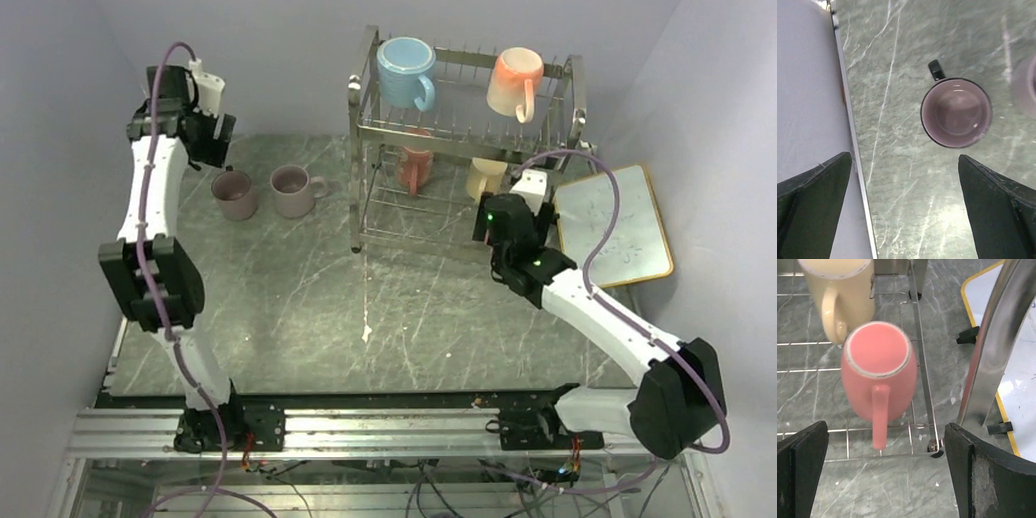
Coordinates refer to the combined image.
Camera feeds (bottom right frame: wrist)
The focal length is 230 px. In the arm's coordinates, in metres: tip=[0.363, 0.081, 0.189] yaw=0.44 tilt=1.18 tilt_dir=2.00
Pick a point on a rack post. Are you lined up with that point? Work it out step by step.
Rack post: pixel (999, 347)
Spot straight below the gripper: (889, 449)
Offset right in the picture ≈ 0.061 m
Offset up in the picture ≈ 0.038 m
Picture right, in the arm's axes = (cos(yaw), sin(yaw)) = (cos(0.44), sin(0.44)) = (0.905, 0.426)
Picture up, in the arm's axes = (-sin(yaw), cos(yaw)) = (-0.426, 0.905)
Move = offset right * picture right + offset up * picture up = 0.061 * (0.905, 0.426) + 0.038 * (-0.426, 0.905) = (0.039, 0.060) m
Goal = tip + move = (0.363, 0.081) + (0.039, 0.060) = (0.402, 0.141) m
Length of the move = sqrt(0.039^2 + 0.060^2) = 0.072 m
Lined up (within 0.02 m)? 0.072 >= 0.02, so no
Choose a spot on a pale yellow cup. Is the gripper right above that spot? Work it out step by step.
Pale yellow cup: pixel (840, 283)
Spot straight below the gripper: (889, 449)
Offset right in the picture ≈ -0.052 m
Offset up in the picture ≈ 0.156 m
Picture right, in the arm's axes = (cos(yaw), sin(yaw)) = (cos(0.44), sin(0.44)) = (0.905, 0.426)
Picture up, in the arm's axes = (-sin(yaw), cos(yaw)) = (-0.426, 0.905)
Move = offset right * picture right + offset up * picture up = -0.052 * (0.905, 0.426) + 0.156 * (-0.426, 0.905) = (-0.114, 0.119) m
Goal = tip + move = (0.363, 0.081) + (-0.114, 0.119) = (0.249, 0.200) m
Length of the move = sqrt((-0.114)^2 + 0.119^2) = 0.165 m
Lined up (within 0.02 m)? 0.165 >= 0.02, so no
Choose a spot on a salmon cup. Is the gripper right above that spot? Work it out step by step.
Salmon cup: pixel (878, 368)
Spot straight below the gripper: (889, 449)
Offset right in the picture ≈ -0.010 m
Offset up in the picture ≈ 0.054 m
Picture right, in the arm's axes = (cos(yaw), sin(yaw)) = (cos(0.44), sin(0.44)) = (0.905, 0.426)
Picture up, in the arm's axes = (-sin(yaw), cos(yaw)) = (-0.426, 0.905)
Move = offset right * picture right + offset up * picture up = -0.010 * (0.905, 0.426) + 0.054 * (-0.426, 0.905) = (-0.032, 0.045) m
Goal = tip + move = (0.363, 0.081) + (-0.032, 0.045) = (0.331, 0.126) m
Length of the move = sqrt((-0.032)^2 + 0.045^2) = 0.055 m
Lined up (within 0.02 m)? 0.055 >= 0.02, so no
